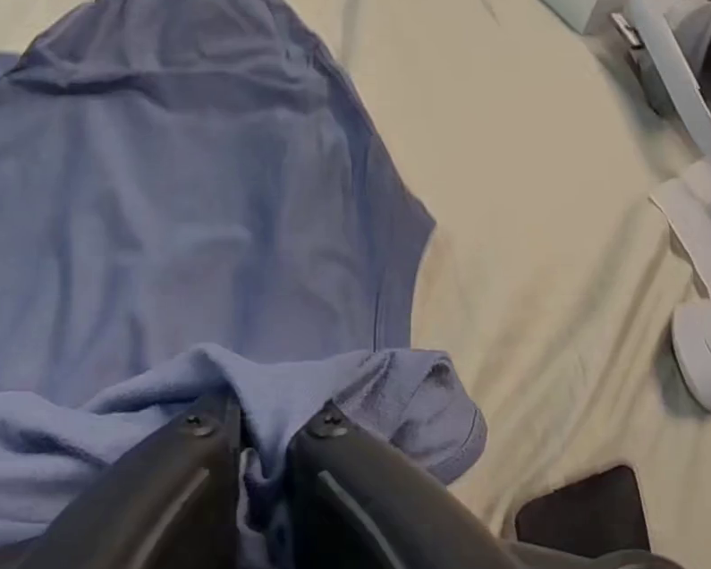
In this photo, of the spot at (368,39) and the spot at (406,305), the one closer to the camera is the spot at (406,305).
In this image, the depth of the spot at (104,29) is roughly thirty centimetres.
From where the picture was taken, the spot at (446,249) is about twenty-nine centimetres away.
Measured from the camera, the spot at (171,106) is thirty-one centimetres away.
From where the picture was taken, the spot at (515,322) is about twenty-eight centimetres away.
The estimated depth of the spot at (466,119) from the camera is thirty-four centimetres.
